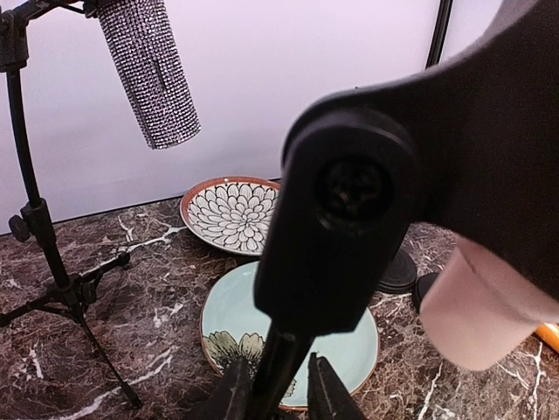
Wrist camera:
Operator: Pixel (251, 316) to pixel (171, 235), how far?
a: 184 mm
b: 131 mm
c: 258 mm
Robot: a
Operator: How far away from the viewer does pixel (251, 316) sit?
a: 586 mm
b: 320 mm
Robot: b
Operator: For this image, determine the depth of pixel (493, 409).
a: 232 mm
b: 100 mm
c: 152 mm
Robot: a
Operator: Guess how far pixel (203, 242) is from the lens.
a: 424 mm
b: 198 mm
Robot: a
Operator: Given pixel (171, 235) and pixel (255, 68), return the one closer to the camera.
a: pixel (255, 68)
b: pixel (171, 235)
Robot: b
